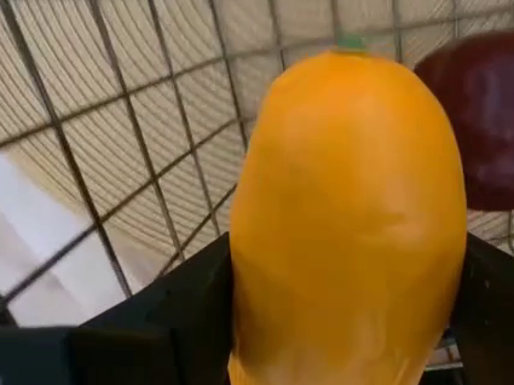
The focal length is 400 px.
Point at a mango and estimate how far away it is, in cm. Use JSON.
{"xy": [344, 202], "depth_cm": 8.0}
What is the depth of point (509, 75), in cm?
13.5
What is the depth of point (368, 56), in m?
0.090
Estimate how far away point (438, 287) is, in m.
0.085
